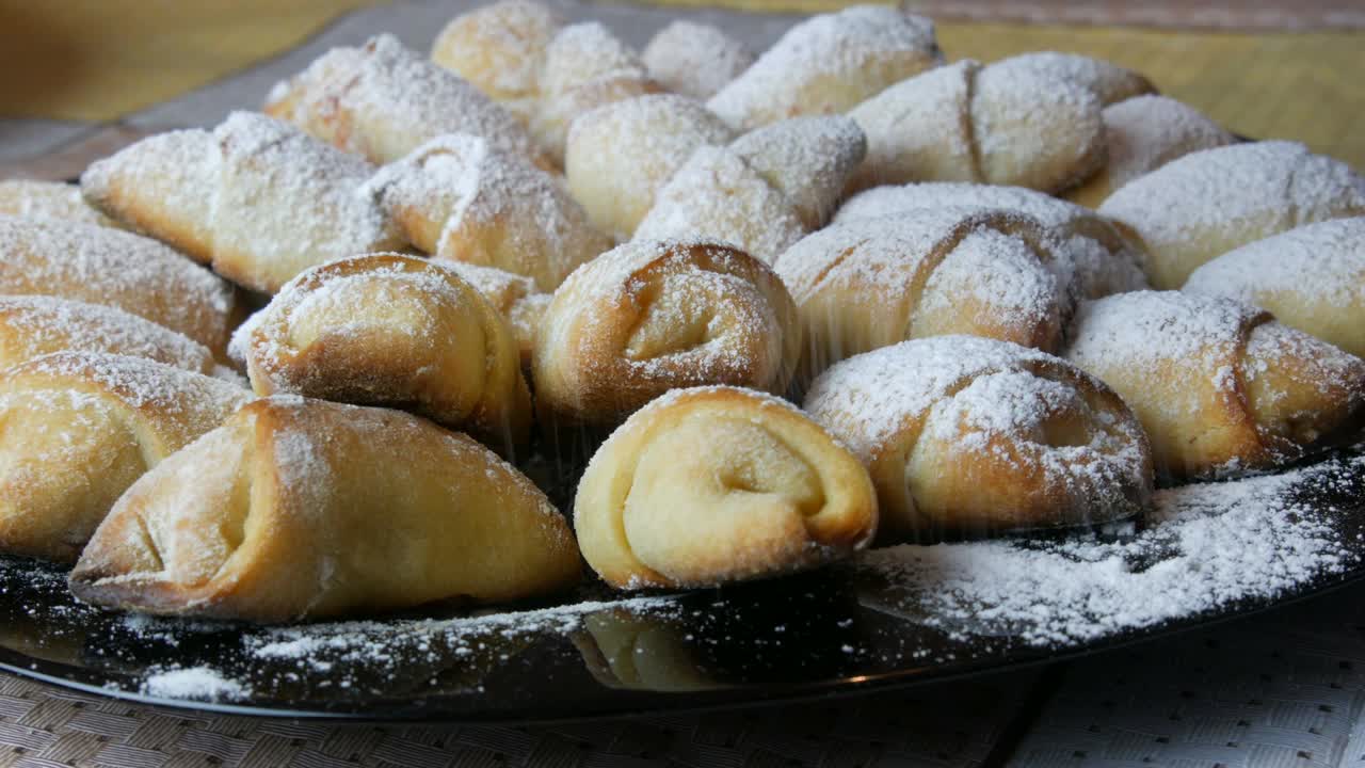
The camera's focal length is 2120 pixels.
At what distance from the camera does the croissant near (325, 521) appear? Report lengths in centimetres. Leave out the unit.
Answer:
34.5
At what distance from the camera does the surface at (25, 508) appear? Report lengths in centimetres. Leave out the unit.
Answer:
36.2
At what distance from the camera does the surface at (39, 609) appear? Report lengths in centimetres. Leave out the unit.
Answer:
34.5
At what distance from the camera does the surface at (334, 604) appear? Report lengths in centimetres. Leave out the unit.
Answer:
34.8
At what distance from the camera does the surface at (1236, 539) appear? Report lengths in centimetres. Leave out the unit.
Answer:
35.9
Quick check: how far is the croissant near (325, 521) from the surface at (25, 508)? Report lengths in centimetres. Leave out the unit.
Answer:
5.7
